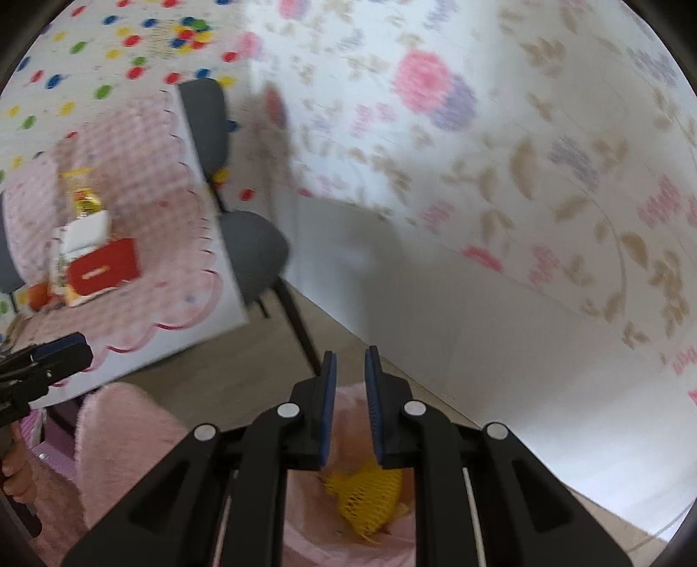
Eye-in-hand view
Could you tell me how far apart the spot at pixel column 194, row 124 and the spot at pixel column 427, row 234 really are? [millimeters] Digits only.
545

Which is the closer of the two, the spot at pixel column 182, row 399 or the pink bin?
pink bin

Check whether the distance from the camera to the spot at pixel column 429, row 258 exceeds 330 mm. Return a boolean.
True

